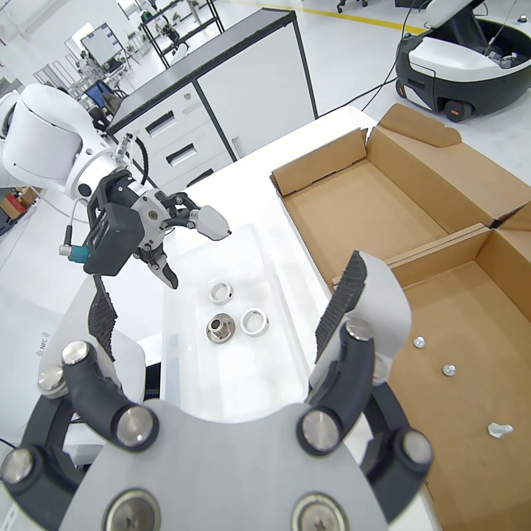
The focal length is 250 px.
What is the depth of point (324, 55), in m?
2.563
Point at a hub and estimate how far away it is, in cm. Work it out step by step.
Location: (221, 327)
Edges: (210, 339), (231, 317)
Size in the image = √((231 - 210)² + (339 - 317)²) = 30 px
True size ≈ 5.5 cm
Depth = focal length × true size / size in the image = 250 × 5.5 / 30 = 45.8 cm
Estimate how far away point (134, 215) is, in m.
0.222
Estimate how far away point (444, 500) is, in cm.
21.6
